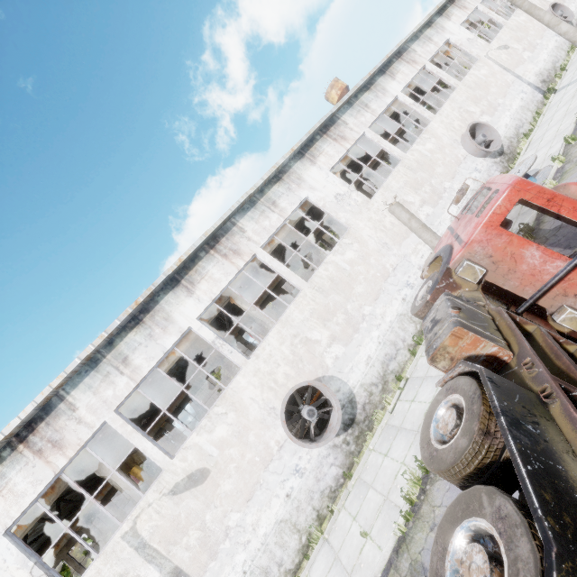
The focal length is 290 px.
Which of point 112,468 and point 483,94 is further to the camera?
point 483,94

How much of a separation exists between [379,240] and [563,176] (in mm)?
7051

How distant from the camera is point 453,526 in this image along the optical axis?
8.89ft

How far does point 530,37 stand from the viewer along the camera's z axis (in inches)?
870

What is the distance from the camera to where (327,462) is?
34.2 feet

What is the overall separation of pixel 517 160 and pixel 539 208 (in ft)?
44.5

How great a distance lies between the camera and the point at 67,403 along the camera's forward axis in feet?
32.0

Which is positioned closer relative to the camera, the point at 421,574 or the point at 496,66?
the point at 421,574

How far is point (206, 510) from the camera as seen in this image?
9422 mm

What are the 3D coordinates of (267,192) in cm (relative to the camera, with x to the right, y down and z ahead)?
(-101, -458, 1376)

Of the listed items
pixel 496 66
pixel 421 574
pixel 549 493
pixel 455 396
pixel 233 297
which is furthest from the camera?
pixel 496 66

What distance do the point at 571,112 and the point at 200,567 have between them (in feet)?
82.1

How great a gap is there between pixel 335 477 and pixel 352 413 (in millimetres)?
2248

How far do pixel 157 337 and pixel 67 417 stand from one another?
3685 millimetres

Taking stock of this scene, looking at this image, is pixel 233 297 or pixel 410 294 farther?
pixel 233 297

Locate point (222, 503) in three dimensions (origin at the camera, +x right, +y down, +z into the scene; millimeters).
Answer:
(-2193, 7115, 9547)

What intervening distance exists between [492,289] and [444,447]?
4123 mm

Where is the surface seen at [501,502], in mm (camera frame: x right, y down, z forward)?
(1745, 1753, 2361)

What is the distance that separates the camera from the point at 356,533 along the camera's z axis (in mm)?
8062

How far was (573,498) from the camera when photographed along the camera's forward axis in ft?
7.25

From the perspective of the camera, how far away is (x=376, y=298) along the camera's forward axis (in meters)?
12.9

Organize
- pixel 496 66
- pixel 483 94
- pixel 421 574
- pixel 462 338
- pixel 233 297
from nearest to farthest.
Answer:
pixel 462 338, pixel 421 574, pixel 233 297, pixel 483 94, pixel 496 66

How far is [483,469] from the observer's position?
3.03 metres
